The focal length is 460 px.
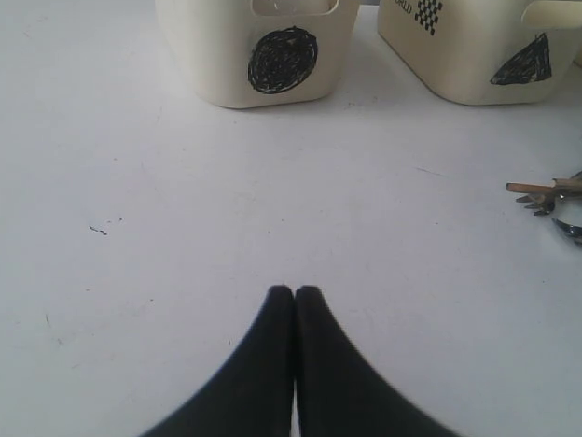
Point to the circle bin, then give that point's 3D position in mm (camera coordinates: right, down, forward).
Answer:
(271,49), at (-17, -146, 391)

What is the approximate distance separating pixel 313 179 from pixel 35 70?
0.969ft

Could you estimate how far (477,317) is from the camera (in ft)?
0.977

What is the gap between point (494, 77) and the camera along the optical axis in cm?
47.2

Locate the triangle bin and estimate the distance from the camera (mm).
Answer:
(475,49), 447 mm

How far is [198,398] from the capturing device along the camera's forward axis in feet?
0.235

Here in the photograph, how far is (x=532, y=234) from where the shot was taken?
1.196 ft

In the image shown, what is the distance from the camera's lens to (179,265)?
11.60 inches

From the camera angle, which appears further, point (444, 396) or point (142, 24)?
point (142, 24)

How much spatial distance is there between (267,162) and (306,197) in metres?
0.052

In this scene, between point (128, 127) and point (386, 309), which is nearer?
point (386, 309)

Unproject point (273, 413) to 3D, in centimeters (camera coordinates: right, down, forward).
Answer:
(-0.2, 2.8, 6.7)

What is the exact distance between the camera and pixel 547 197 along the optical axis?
1.303 ft

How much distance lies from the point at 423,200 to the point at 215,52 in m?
0.214

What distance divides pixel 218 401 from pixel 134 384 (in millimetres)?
189

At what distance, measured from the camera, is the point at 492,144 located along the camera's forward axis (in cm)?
45.7

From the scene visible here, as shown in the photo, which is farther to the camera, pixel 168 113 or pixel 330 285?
pixel 168 113

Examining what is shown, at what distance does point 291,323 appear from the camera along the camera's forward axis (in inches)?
3.76

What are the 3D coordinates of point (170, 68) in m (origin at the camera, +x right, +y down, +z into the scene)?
(-0.128, -0.158, 0.480)
